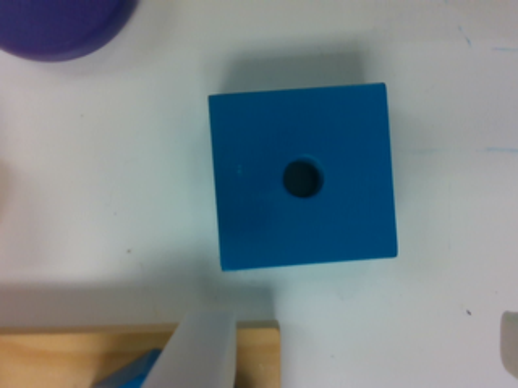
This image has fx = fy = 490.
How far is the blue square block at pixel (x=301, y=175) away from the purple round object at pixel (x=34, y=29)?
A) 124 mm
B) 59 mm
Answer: A
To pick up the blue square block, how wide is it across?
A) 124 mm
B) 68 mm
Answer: B
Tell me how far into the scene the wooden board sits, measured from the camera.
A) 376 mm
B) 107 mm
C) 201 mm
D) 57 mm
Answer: C
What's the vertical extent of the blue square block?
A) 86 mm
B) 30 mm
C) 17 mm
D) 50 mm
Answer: B
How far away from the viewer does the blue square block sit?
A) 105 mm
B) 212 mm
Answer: B
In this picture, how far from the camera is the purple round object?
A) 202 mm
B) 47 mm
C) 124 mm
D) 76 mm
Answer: A
